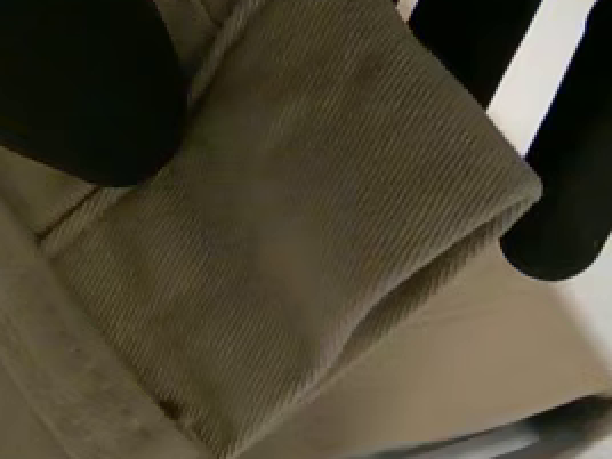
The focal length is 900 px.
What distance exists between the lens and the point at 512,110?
0.402 metres

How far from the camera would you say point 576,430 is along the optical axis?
303 mm

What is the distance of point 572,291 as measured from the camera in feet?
1.140

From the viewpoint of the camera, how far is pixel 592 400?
0.315 m

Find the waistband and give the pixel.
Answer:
[332, 145]
